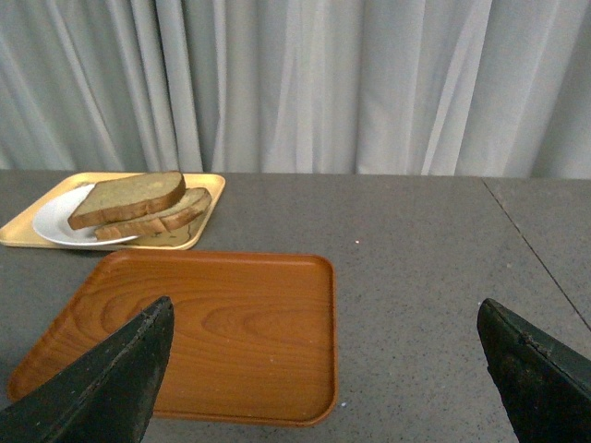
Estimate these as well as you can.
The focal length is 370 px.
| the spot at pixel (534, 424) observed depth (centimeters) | 7.9 |
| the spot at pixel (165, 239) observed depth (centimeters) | 54.1 |
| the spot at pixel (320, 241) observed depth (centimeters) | 53.3 |
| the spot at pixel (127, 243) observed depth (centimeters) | 53.4 |
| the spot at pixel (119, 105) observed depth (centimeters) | 68.4 |
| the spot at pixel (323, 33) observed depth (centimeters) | 58.1 |
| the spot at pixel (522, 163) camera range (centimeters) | 69.2 |
